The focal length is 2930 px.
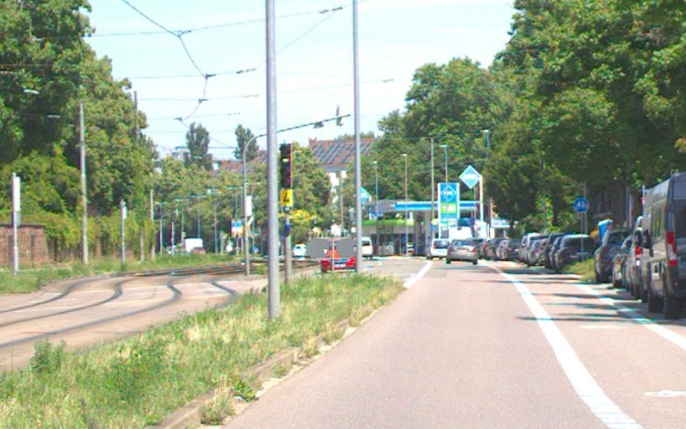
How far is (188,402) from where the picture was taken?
72.5ft

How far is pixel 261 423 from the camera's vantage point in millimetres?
22788

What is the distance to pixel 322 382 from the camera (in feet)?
92.5

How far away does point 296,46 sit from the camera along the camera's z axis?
42.4 m

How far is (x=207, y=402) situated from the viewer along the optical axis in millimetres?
22692
